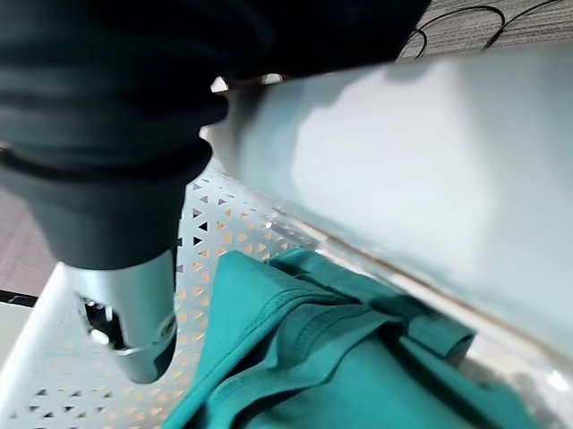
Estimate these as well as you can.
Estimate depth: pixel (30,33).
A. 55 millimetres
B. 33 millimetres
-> A. 55 millimetres
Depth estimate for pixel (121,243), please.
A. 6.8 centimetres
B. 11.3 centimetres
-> A. 6.8 centimetres
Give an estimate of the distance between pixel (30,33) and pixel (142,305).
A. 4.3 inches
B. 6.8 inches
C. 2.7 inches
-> C. 2.7 inches
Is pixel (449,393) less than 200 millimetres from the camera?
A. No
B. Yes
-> B. Yes
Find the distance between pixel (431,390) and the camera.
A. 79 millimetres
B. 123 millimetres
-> A. 79 millimetres
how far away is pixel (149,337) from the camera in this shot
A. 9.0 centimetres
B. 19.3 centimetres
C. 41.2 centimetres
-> A. 9.0 centimetres
